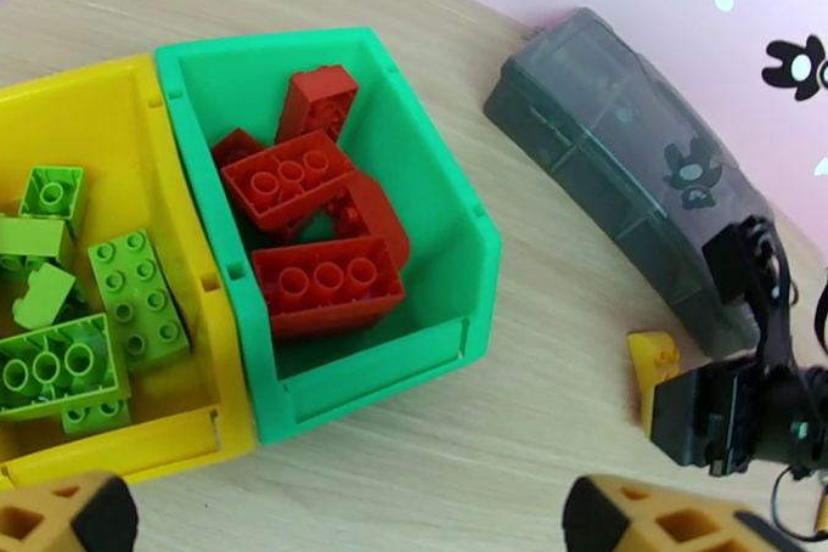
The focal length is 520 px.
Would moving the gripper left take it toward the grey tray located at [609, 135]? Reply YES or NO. NO
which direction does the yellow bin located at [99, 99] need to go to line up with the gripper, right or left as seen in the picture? right
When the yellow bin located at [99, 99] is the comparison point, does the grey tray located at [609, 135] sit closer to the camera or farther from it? farther
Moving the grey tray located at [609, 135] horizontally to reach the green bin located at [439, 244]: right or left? left
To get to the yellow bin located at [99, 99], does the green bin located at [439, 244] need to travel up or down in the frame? up
